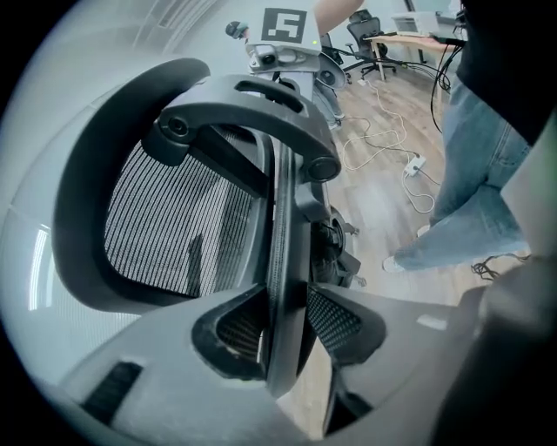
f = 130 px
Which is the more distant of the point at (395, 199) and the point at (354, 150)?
The point at (354, 150)

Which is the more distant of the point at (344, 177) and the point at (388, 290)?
The point at (344, 177)

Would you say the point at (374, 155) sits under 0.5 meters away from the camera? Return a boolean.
False

